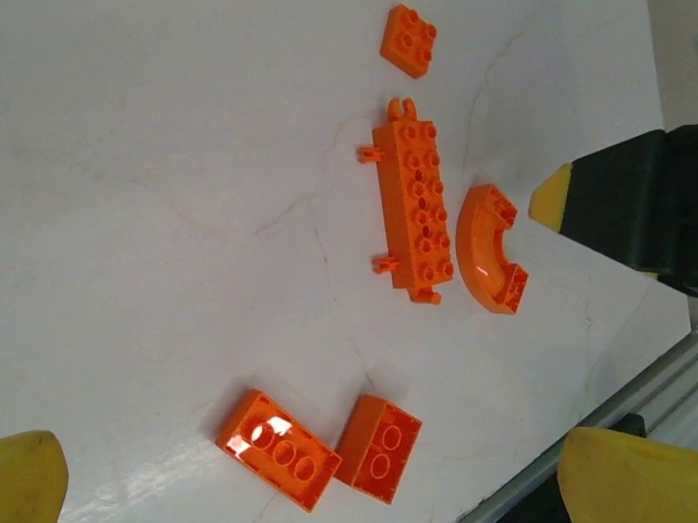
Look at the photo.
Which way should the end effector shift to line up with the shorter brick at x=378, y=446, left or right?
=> Right
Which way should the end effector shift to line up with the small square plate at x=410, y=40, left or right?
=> Right
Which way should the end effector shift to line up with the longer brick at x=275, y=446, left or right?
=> Left
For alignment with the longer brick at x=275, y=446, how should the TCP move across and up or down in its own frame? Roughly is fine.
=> Left by 0.02 m and down by 0.11 m
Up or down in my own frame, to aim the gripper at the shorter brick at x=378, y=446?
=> Down
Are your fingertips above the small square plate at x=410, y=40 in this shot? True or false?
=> False
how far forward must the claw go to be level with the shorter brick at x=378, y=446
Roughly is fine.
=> 0.13 m
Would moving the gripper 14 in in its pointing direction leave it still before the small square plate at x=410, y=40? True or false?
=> False
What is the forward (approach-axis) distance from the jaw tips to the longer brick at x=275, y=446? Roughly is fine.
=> 0.11 m
